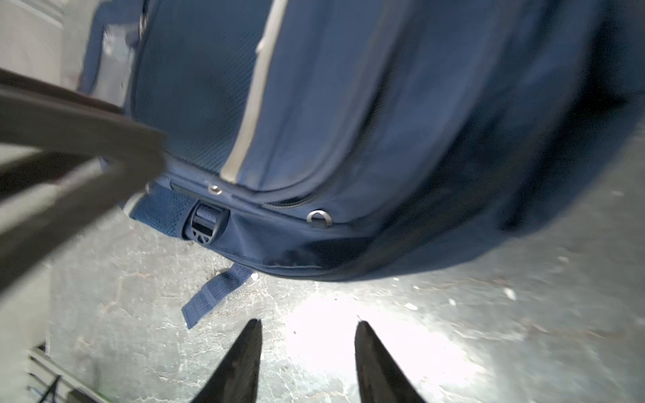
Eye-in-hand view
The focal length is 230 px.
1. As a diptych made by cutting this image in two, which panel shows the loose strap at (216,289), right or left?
left
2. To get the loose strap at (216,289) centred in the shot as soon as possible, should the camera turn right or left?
left
